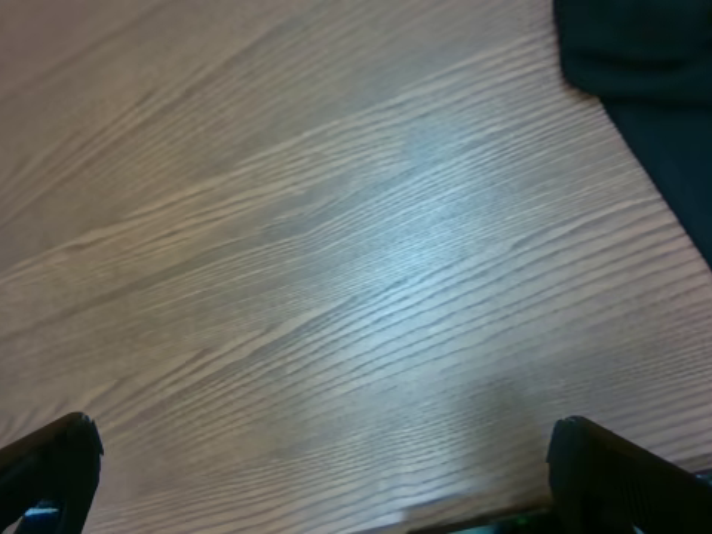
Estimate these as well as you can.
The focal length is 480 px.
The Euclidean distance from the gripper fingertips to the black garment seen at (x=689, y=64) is 40.4 centimeters.
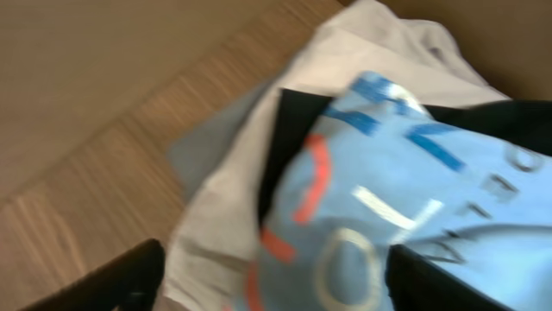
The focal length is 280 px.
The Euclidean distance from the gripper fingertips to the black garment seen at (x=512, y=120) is 15.6 centimeters.
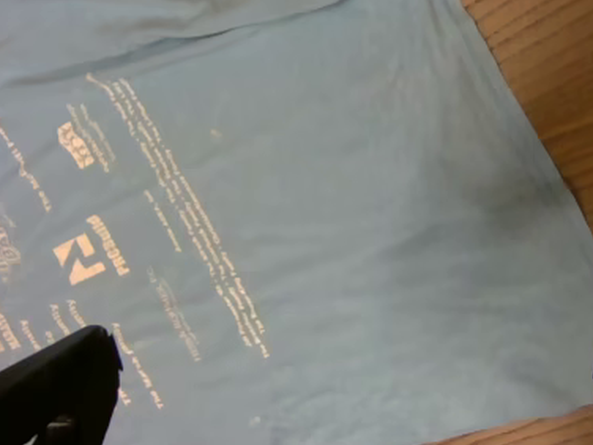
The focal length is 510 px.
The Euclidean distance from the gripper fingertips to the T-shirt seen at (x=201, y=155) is 32.0 centimeters.
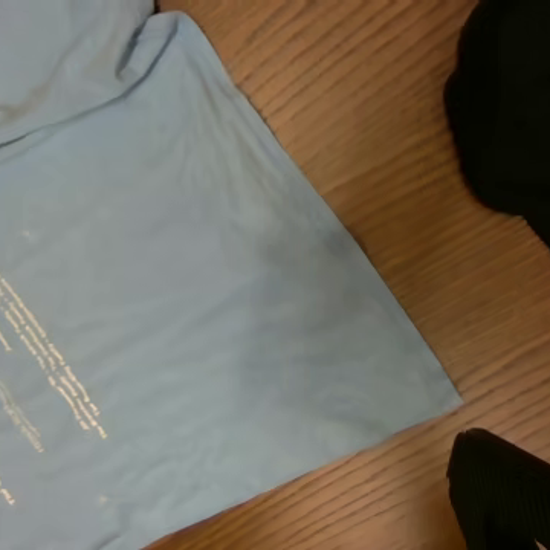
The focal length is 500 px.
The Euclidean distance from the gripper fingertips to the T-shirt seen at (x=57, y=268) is 32.9 centimeters.
